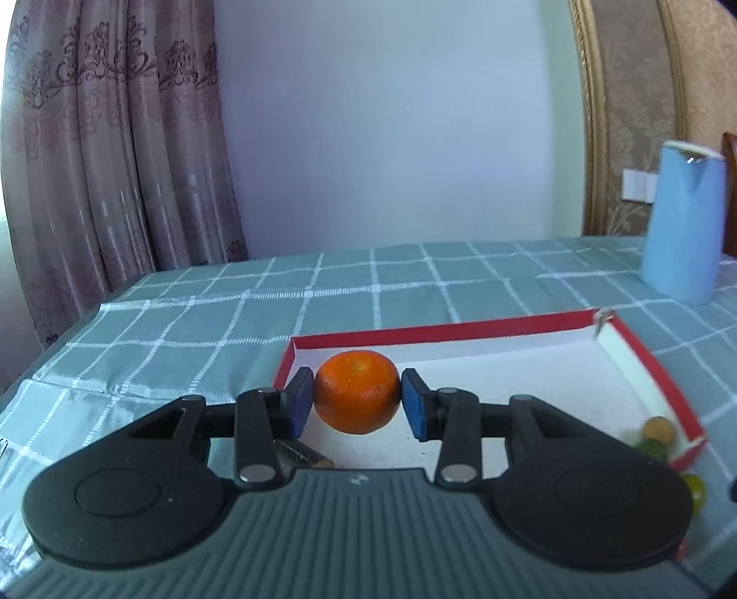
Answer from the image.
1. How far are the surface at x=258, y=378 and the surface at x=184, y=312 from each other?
About 210 millimetres.
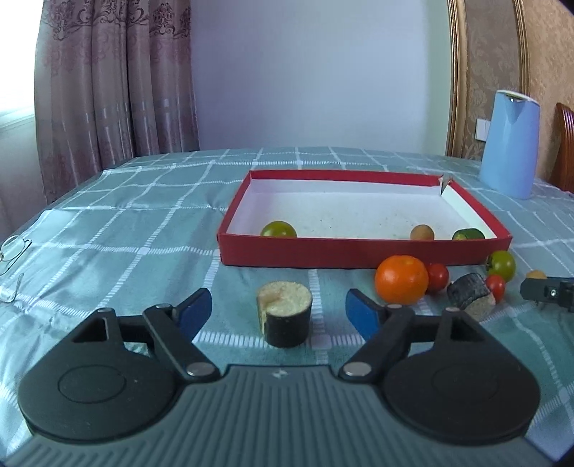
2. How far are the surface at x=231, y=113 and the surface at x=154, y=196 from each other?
About 954 millimetres.
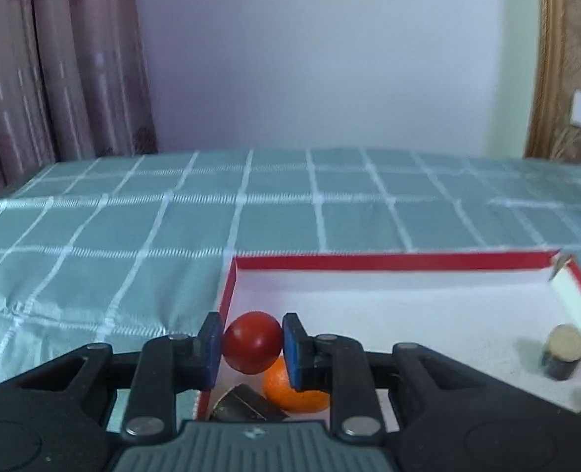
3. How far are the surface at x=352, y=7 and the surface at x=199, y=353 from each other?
About 1032 millimetres.
